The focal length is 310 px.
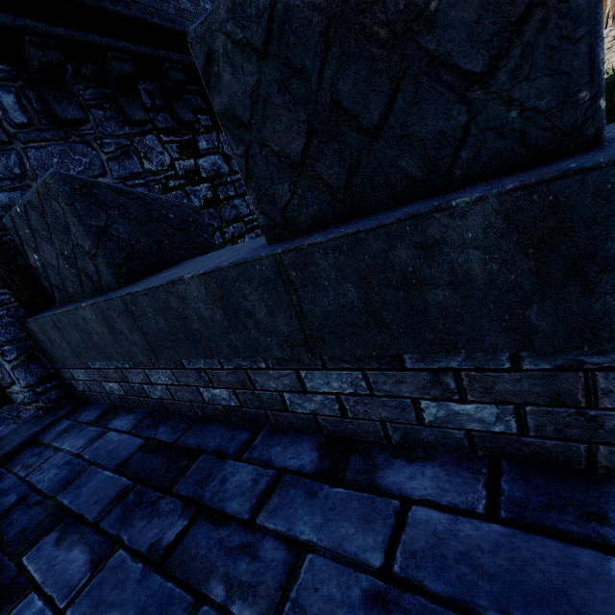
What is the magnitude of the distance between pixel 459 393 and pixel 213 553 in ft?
4.06

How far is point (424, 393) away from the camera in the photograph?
128 centimetres

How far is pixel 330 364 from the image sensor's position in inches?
57.4

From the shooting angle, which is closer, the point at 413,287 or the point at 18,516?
the point at 413,287

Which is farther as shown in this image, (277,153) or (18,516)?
(18,516)

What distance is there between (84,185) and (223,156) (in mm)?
4483

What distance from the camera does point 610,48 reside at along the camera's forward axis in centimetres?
2191

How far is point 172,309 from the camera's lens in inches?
72.8

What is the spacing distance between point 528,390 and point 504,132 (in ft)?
2.86

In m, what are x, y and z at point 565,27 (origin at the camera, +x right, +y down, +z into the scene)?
(0.71, -0.77, 0.84)

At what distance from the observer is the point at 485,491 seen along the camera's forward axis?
1168 mm

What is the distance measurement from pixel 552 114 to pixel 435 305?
660mm

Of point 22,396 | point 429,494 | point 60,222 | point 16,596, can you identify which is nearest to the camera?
point 429,494

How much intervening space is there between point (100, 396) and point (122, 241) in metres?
1.69

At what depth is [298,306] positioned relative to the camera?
1.38 m

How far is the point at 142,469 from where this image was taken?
202 cm

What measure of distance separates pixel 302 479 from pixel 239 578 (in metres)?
0.44

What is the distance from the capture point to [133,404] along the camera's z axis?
2.87m

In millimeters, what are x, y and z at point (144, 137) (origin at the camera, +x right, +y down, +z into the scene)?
(-2638, -2747, 4980)

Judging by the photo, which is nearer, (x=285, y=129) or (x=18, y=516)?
(x=285, y=129)

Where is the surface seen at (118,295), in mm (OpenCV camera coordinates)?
(-1282, -82, 2088)

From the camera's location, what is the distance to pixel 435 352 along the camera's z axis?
116 cm

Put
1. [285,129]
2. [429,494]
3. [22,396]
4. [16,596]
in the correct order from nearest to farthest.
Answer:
[429,494], [285,129], [16,596], [22,396]
